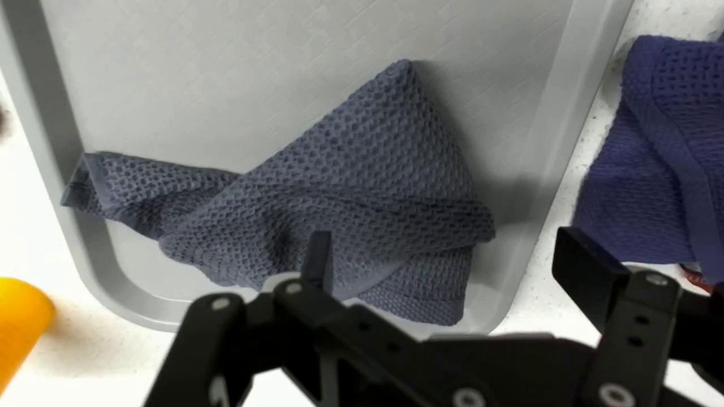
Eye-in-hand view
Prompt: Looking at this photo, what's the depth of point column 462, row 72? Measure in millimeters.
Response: 223

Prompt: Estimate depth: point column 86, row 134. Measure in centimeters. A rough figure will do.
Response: 25

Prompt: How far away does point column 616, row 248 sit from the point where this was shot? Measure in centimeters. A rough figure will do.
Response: 28

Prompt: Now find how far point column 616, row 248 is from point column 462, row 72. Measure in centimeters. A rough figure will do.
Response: 17

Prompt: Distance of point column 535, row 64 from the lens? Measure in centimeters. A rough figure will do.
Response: 22

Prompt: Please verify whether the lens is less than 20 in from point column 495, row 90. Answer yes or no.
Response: yes

